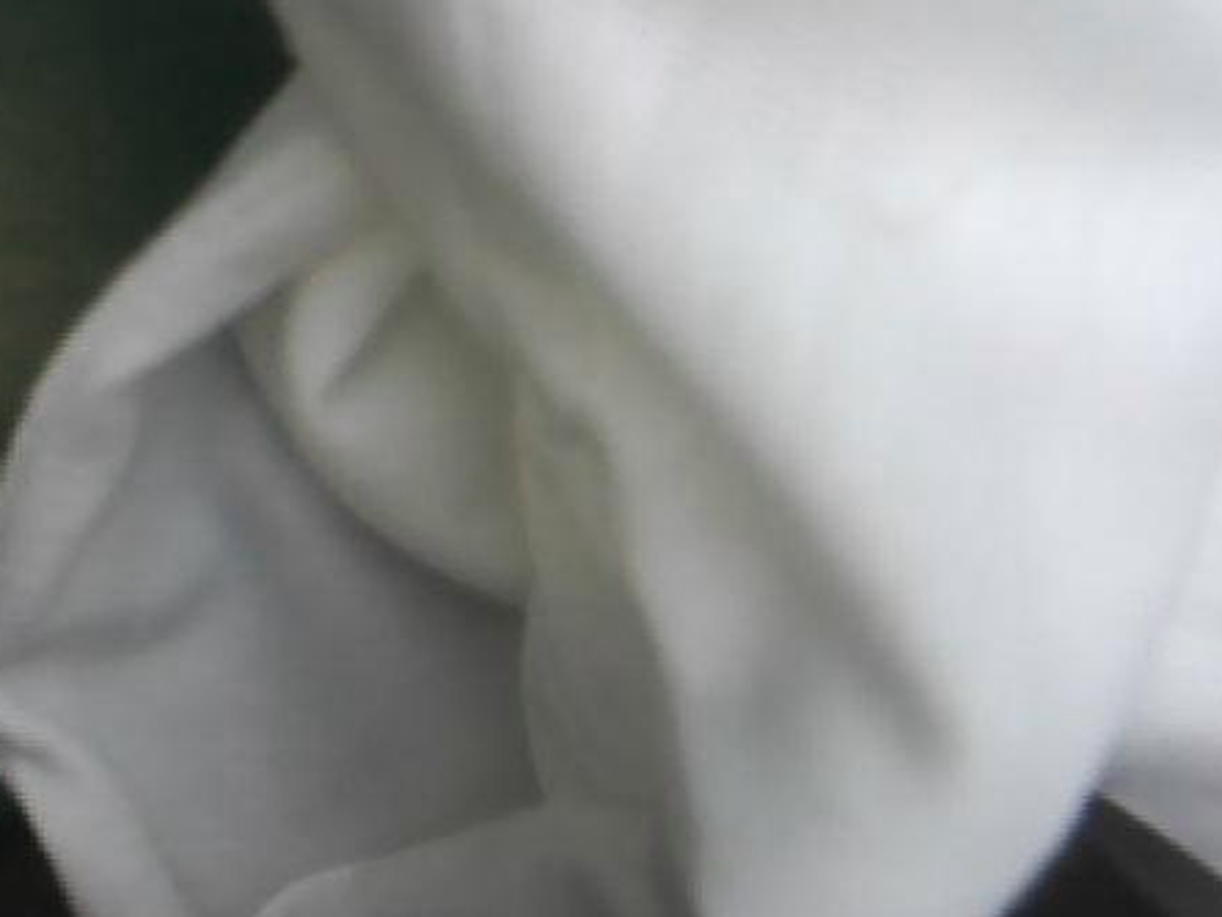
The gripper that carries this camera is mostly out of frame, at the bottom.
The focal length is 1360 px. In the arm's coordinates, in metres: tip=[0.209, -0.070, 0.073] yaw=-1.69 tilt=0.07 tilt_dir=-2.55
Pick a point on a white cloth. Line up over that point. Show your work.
White cloth: pixel (780, 417)
Where the gripper would land: (581, 884)
Gap right in the image ≈ 0.012 m
Gap up in the image ≈ 0.049 m
Image right, in the arm's axes = (cos(yaw), sin(yaw)) = (cos(-1.69), sin(-1.69)) = (-0.119, -0.993)
Image up, in the arm's axes = (-sin(yaw), cos(yaw)) = (0.993, -0.119)
Move = gap right × image right + gap up × image up = 0.012 × (-0.119, -0.993) + 0.049 × (0.993, -0.119) = (0.047, -0.018) m
Target = tip + move = (0.209, -0.070) + (0.047, -0.018) = (0.256, -0.088) m
Length of the move = √(0.047² + (-0.018)²) = 0.050 m
Lined up before the move (within 0.02 m)? 0.050 ≥ 0.02, so no
